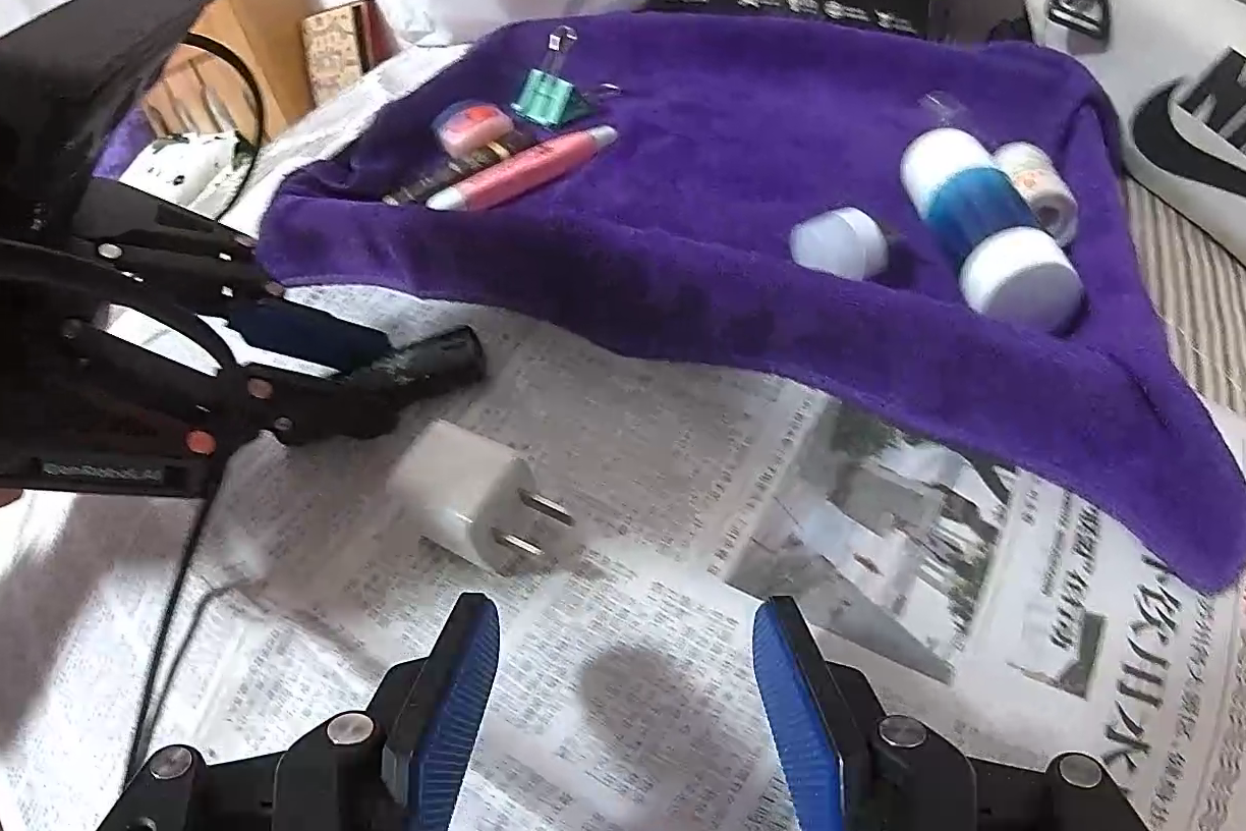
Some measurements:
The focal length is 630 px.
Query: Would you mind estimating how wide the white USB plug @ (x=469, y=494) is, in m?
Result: About 0.030 metres across.
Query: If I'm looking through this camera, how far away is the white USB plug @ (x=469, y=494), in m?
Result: Maybe 0.146 metres.
